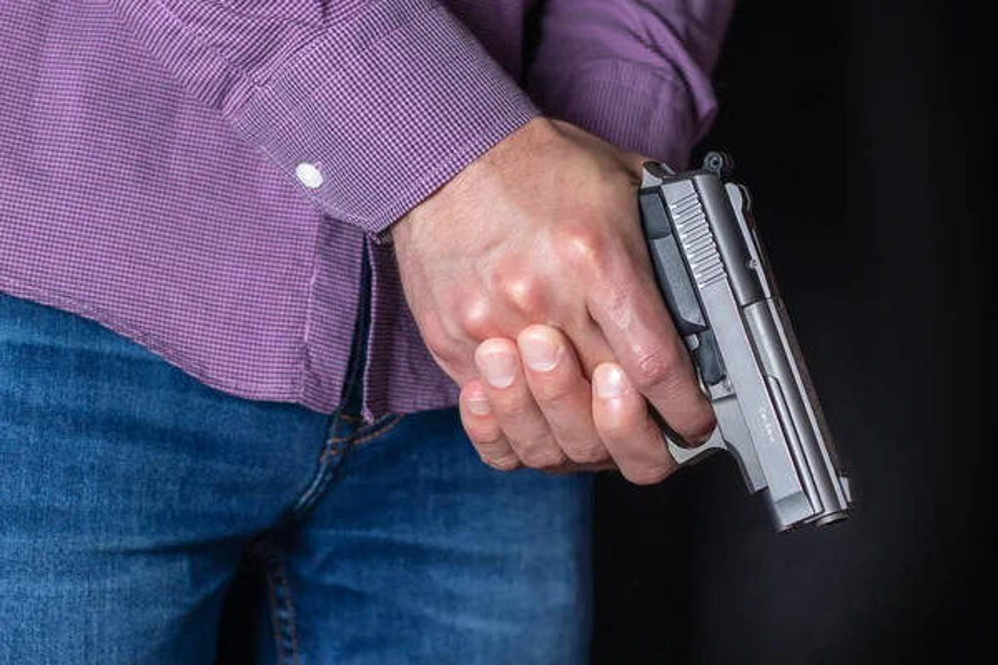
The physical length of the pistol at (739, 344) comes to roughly 182 mm.
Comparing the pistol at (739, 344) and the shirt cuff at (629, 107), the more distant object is the shirt cuff.
